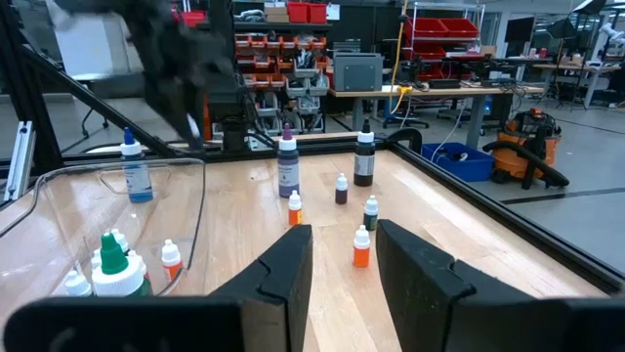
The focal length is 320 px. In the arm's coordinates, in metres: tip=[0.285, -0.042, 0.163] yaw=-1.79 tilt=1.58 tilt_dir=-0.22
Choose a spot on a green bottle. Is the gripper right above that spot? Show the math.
Green bottle: pixel (118, 275)
Spot straight below the gripper: below the picture
Gap right in the picture ≈ -0.134 m
Gap up in the picture ≈ 0.069 m
Picture right, in the arm's axes = (cos(yaw), sin(yaw)) = (cos(-1.79), sin(-1.79)) = (-0.217, -0.976)
Picture up, in the arm's axes = (-sin(yaw), cos(yaw)) = (0.976, -0.217)
Move = gap right * picture right + gap up * picture up = -0.134 * (-0.217, -0.976) + 0.069 * (0.976, -0.217) = (0.096, 0.116) m
New position = tip + move = (0.285, -0.042) + (0.096, 0.116) = (0.381, 0.074) m
Distance to move = sqrt(0.096^2 + 0.116^2) = 0.151 m
Lined up (within 0.02 m)? 0.151 >= 0.02, so no
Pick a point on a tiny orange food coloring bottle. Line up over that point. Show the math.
Tiny orange food coloring bottle: pixel (361, 241)
Spot straight below the gripper: below the picture
Gap right in the picture ≈ 0.042 m
Gap up in the picture ≈ 0.211 m
Picture right, in the arm's axes = (cos(yaw), sin(yaw)) = (cos(-1.79), sin(-1.79)) = (-0.217, -0.976)
Picture up, in the arm's axes = (-sin(yaw), cos(yaw)) = (0.976, -0.217)
Move = gap right * picture right + gap up * picture up = 0.042 * (-0.217, -0.976) + 0.211 * (0.976, -0.217) = (0.197, -0.087) m
New position = tip + move = (0.285, -0.042) + (0.197, -0.087) = (0.482, -0.129) m
Distance to move = sqrt(0.197^2 + (-0.087)^2) = 0.215 m
Already lined up (within 0.02 m)? 0.215 >= 0.02, so no
